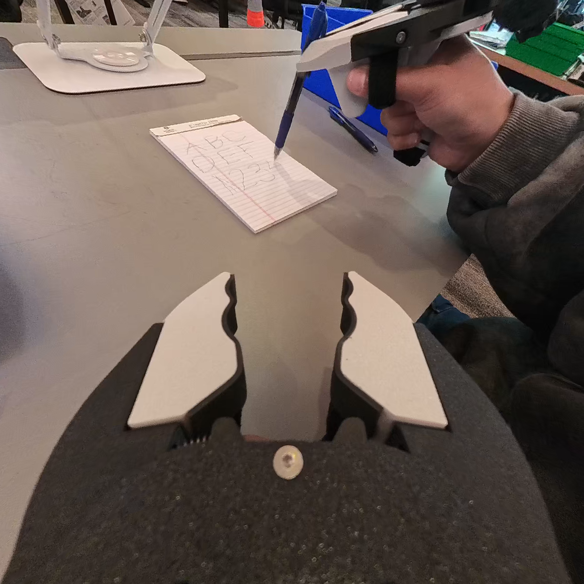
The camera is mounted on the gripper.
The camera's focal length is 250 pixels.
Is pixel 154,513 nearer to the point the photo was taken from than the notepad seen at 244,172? Yes
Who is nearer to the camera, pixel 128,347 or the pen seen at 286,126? pixel 128,347
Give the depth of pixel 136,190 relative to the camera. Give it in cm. 24.3
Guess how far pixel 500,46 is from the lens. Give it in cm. 127.1
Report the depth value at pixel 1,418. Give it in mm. 131
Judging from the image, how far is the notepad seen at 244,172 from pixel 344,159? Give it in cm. 15.5
